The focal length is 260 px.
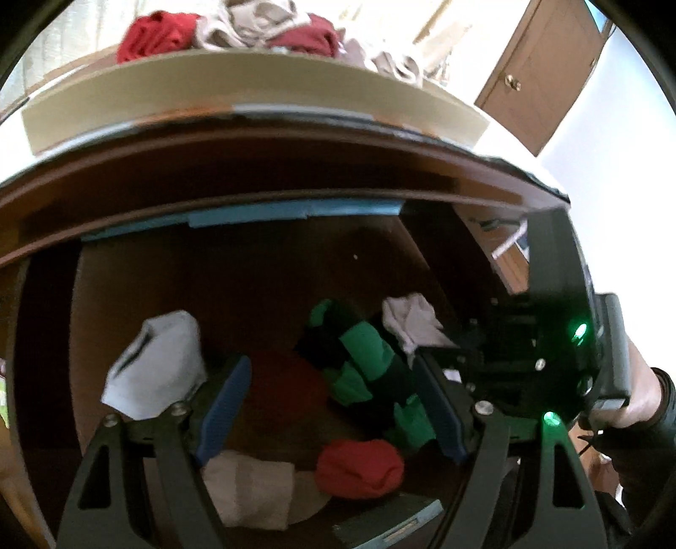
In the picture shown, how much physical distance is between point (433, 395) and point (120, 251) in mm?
279

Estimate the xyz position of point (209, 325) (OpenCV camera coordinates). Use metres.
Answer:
(-0.097, 0.030, 0.191)

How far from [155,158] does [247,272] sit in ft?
0.49

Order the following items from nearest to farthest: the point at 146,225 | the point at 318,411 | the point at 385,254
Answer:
the point at 318,411
the point at 146,225
the point at 385,254

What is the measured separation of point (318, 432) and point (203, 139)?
19.4cm

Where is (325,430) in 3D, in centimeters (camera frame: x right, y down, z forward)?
(-0.4, 10.6, 17.2)

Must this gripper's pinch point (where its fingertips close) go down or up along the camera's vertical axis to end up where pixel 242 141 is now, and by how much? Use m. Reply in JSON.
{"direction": "up", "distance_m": 0.099}

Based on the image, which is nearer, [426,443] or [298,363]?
[426,443]

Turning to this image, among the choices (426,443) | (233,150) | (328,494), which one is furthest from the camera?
(426,443)

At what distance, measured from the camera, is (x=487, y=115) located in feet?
1.41

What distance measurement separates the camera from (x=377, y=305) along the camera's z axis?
0.823 ft

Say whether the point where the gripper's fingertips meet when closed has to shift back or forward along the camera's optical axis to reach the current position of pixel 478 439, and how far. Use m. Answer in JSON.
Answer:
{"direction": "back", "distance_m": 0.072}

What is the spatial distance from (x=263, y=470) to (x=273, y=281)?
15.8cm

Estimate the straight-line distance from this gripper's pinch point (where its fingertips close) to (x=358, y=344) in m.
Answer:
0.05

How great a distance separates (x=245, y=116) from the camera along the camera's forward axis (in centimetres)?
9.3

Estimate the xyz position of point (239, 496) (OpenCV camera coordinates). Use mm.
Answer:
(-52, 120, 106)

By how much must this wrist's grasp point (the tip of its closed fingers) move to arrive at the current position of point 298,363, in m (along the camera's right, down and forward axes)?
(-0.024, 0.023, 0.063)

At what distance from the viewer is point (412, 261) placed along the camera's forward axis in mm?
297

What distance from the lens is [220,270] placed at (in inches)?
8.61

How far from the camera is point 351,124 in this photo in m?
0.12

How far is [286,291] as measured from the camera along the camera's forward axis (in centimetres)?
22.9

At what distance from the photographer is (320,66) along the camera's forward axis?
0.280ft

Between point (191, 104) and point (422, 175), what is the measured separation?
0.496 feet

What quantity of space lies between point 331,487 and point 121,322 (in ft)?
0.66

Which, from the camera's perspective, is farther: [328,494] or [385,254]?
[385,254]

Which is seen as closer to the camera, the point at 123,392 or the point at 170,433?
the point at 170,433

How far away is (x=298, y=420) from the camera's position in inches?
6.74
